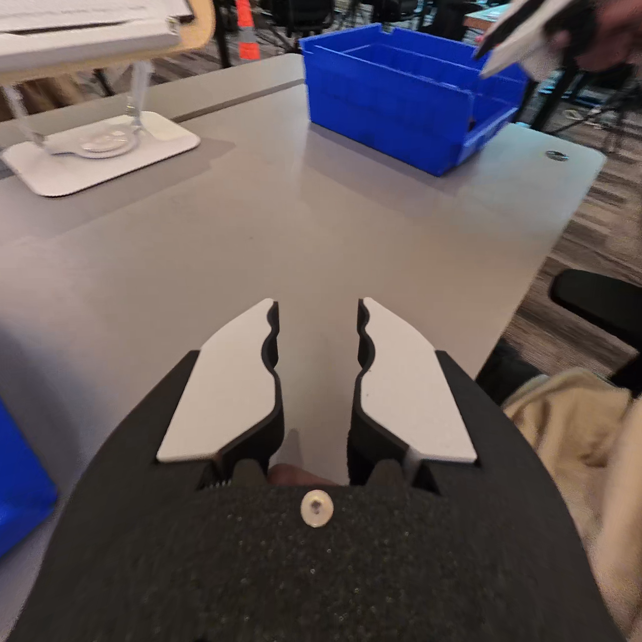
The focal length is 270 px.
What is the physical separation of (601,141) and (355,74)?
3.133 meters

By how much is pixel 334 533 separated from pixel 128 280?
302mm

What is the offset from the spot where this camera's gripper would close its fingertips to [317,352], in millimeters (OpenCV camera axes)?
(-2, 37, 88)

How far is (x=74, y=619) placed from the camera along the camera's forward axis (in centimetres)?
3.8

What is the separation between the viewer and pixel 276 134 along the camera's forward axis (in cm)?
45.3

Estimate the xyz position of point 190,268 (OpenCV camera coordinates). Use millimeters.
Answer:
(-135, -55, 278)

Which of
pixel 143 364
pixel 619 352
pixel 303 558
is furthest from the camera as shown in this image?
pixel 619 352

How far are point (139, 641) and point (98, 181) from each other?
465 millimetres

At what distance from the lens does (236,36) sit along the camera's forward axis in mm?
3431

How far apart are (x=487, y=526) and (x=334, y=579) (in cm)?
2.8

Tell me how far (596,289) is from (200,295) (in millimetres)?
481

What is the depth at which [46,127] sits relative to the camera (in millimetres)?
429

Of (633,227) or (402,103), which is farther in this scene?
(633,227)

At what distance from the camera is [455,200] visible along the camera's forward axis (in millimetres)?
369

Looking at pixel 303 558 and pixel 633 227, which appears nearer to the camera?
pixel 303 558

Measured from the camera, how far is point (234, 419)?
2.73 inches

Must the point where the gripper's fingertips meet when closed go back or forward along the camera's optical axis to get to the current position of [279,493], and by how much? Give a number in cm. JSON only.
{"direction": "back", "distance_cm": 9.2}

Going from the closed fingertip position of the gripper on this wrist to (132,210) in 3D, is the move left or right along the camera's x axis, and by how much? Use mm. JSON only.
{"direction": "left", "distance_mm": 227}

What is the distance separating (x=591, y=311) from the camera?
33.3 cm

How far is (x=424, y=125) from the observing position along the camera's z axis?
14.25 inches

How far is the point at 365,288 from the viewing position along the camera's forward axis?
0.898 ft

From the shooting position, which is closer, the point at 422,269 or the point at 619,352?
the point at 422,269

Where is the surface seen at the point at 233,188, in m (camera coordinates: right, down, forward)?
(-0.117, -0.177, 0.360)

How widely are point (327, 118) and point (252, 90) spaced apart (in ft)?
0.748

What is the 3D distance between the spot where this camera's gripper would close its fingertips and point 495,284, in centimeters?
23.4

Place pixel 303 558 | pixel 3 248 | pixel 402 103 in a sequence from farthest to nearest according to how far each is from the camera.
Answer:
1. pixel 402 103
2. pixel 3 248
3. pixel 303 558

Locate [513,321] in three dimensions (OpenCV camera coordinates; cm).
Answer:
(83.4, 0.4, 116.8)
